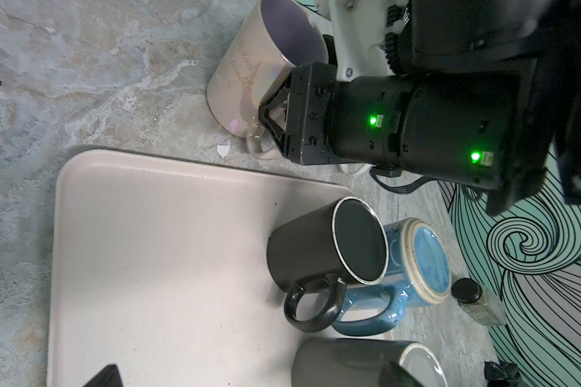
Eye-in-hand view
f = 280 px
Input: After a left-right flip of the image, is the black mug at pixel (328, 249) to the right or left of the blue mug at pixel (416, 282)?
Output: Right
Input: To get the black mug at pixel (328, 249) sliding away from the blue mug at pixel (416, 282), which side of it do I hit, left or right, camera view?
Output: Right
